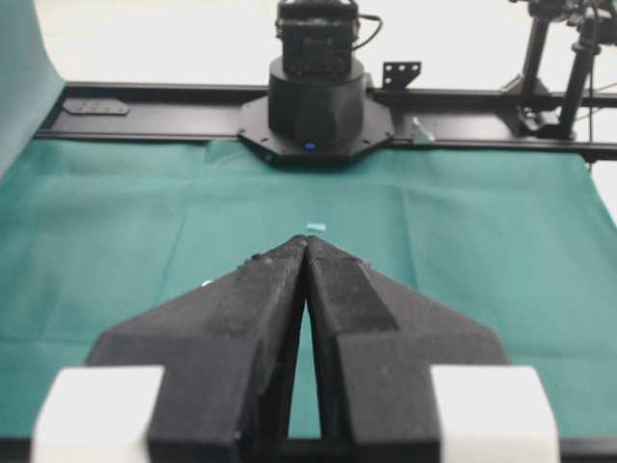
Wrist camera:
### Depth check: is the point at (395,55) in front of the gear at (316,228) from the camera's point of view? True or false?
false

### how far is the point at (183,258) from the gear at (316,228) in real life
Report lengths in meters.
Roughly 0.140 m in a straight line.

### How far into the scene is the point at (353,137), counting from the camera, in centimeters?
Roughly 75.7 cm from the viewpoint.

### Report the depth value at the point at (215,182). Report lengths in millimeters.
Its depth is about 698 mm.

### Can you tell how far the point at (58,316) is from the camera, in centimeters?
Roughly 51.9 cm from the viewpoint.

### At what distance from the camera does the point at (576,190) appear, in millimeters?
The camera is 704 mm from the point at (576,190).

